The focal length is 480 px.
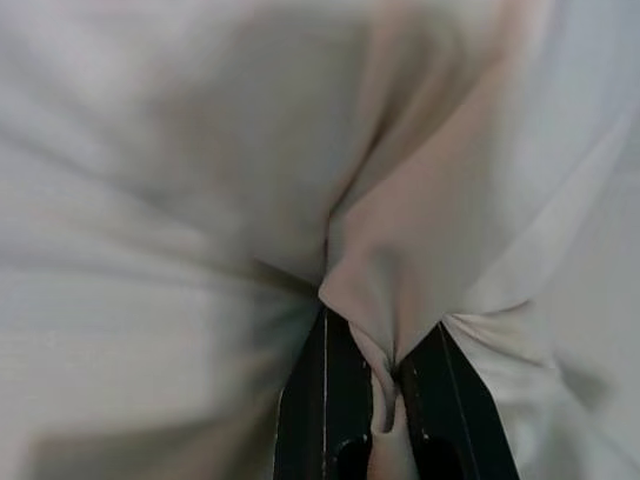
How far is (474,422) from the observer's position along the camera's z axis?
6.7cm

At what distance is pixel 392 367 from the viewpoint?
7.3cm

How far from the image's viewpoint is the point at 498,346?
103 millimetres

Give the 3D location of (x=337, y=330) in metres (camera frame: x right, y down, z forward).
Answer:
(0.003, 0.014, 0.075)

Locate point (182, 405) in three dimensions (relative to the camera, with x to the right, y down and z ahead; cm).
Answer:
(-2.5, 3.0, 8.7)

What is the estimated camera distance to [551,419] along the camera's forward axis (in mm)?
109

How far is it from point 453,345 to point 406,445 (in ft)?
0.056

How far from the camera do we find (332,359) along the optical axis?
0.073 metres

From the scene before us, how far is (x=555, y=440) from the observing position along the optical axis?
106 millimetres

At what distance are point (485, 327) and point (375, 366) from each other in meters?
0.037

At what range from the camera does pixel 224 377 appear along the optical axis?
88 mm

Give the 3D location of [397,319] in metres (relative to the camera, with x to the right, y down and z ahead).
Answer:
(0.012, 0.012, 0.074)

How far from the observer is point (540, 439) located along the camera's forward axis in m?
0.104

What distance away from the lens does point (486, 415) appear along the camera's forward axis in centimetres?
6.9

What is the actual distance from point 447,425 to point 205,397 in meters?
0.044
